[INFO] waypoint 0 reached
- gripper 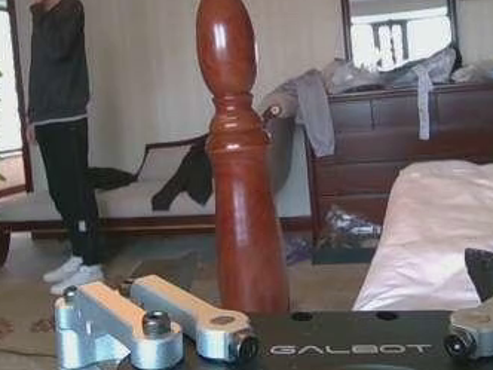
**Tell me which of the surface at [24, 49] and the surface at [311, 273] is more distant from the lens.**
The surface at [24, 49]

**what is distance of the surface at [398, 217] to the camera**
Approximately 1.18 metres

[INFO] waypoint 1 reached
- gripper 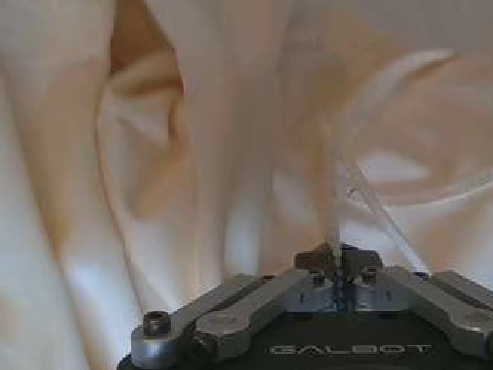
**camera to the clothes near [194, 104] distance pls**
Approximately 0.21 metres

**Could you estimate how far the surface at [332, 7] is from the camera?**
Approximately 0.38 metres

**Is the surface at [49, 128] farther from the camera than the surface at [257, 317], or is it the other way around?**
The surface at [49, 128]

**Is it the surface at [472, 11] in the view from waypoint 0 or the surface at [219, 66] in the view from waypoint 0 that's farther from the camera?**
The surface at [472, 11] in the view from waypoint 0

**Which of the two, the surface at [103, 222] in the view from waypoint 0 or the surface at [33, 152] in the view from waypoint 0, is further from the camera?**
The surface at [33, 152] in the view from waypoint 0

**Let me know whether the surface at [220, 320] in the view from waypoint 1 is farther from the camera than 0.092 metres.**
Yes

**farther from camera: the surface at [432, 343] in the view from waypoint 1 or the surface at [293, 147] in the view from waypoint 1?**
The surface at [293, 147] in the view from waypoint 1

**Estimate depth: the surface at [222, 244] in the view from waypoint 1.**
Approximately 0.21 metres

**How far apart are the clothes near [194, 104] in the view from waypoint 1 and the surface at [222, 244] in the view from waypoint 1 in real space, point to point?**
Approximately 0.05 metres

